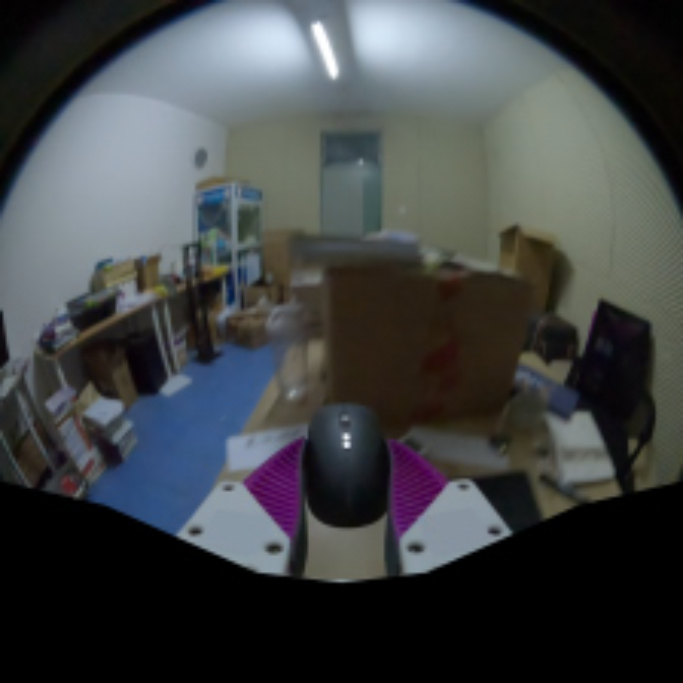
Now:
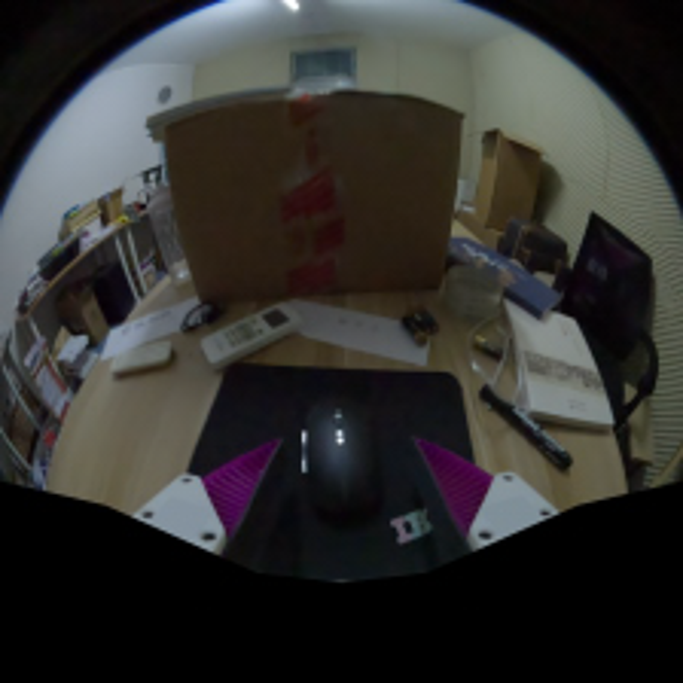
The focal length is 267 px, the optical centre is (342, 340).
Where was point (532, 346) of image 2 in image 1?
[564, 442]
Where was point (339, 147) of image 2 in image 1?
[466, 322]
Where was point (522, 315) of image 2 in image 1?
[557, 421]
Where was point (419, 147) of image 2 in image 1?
[510, 318]
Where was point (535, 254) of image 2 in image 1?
[551, 345]
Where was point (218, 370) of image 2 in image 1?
hidden
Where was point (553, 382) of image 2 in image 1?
[578, 462]
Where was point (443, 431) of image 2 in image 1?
[526, 501]
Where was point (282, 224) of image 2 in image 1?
[418, 375]
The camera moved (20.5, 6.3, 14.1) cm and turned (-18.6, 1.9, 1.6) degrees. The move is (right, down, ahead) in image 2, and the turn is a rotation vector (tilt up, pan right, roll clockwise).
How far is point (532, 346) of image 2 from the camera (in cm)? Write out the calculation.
Match in image 1: (564, 442)
Lens distortion: too large to triangulate
Depth ≈ 30.4 cm
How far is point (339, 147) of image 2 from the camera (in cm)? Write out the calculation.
Match in image 1: (466, 322)
Lens distortion: too large to triangulate
Depth ≈ 26.8 cm
